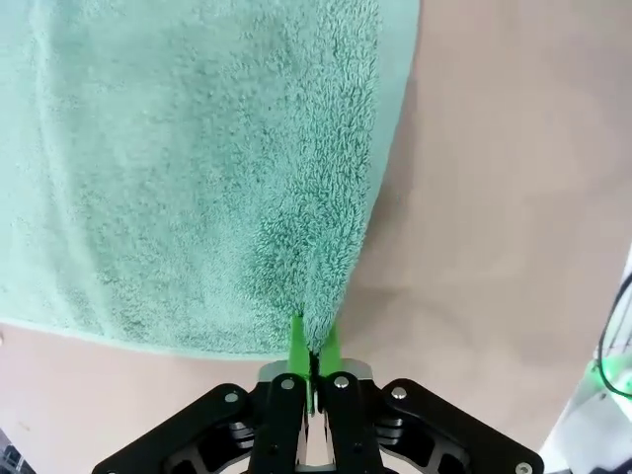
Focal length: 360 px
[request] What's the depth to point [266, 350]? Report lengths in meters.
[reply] approximately 0.167 m
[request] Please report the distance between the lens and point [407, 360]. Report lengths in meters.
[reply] approximately 0.161 m
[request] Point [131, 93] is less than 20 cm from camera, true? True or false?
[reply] true
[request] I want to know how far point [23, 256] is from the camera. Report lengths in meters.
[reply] approximately 0.168 m
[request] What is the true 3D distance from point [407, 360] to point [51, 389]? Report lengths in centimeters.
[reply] approximately 27.2 cm
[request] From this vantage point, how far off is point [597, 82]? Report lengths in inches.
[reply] approximately 4.0 in
